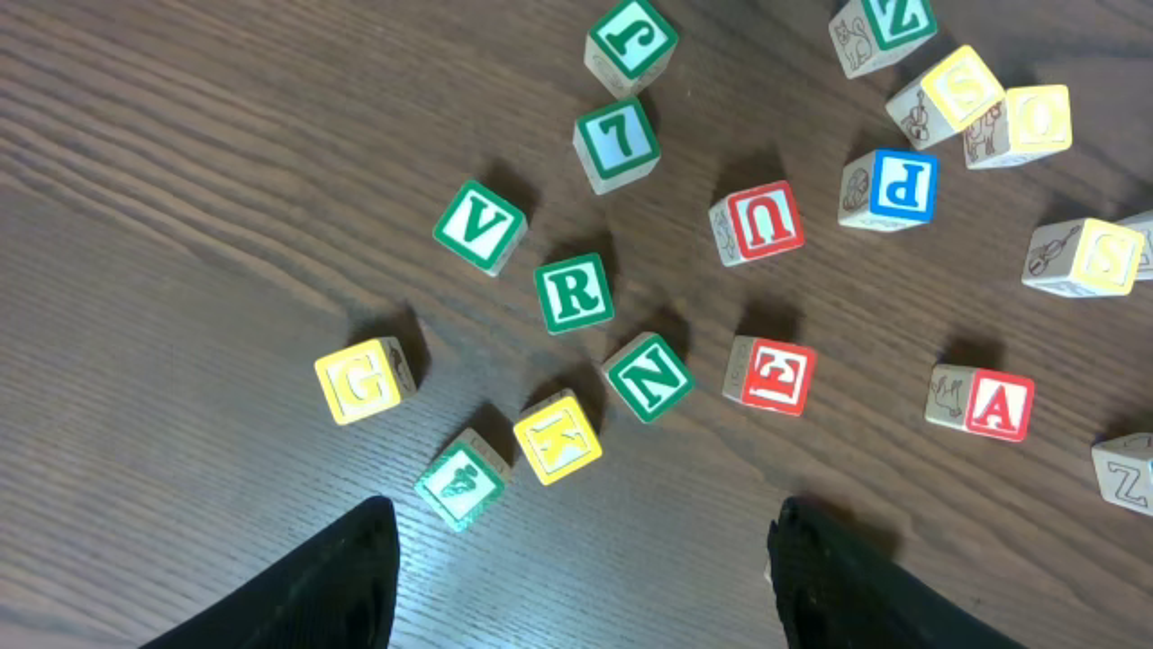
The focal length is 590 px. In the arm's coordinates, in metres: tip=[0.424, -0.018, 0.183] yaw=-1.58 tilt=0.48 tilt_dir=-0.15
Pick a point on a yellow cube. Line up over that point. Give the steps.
Yellow cube: at (553, 431)
Going straight down, the gripper lands at: (551, 410)
Gap right in the image: about 0.002 m
Gap up in the image: about -0.009 m
Image right, in the arm's axes = (cos(yaw), sin(yaw)) = (cos(-1.58), sin(-1.58)) = (-0.009, -1.000)
Image up, in the arm's axes = (-sin(yaw), cos(yaw)) = (1.000, -0.009)
Move = gap right * image right + gap up * image up = 0.002 * (-0.009, -1.000) + (-0.009) * (1.000, -0.009) = (-0.009, -0.002) m
Target = tip + move = (0.424, -0.018) + (-0.009, -0.002) = (0.415, -0.020) m
Length of the move = sqrt((-0.009)^2 + (-0.002)^2) = 0.009 m
Lined up before moving (within 0.02 m)? 0.009 < 0.02, so yes
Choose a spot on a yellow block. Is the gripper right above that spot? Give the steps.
Yellow block: at (962, 87)
Going straight down, the gripper lands at: (551, 410)
Gap right in the image: about 0.185 m
Gap up in the image: about 0.147 m
Image right, in the arm's axes = (cos(yaw), sin(yaw)) = (cos(-1.58), sin(-1.58)) = (-0.009, -1.000)
Image up, in the arm's axes = (-sin(yaw), cos(yaw)) = (1.000, -0.009)
Move = gap right * image right + gap up * image up = 0.185 * (-0.009, -1.000) + 0.147 * (1.000, -0.009) = (0.145, -0.186) m
Target = tip + move = (0.424, -0.018) + (0.145, -0.186) = (0.569, -0.204) m
Length of the move = sqrt(0.145^2 + (-0.186)^2) = 0.236 m
Lined up (within 0.02 m)? 0.236 >= 0.02, so no
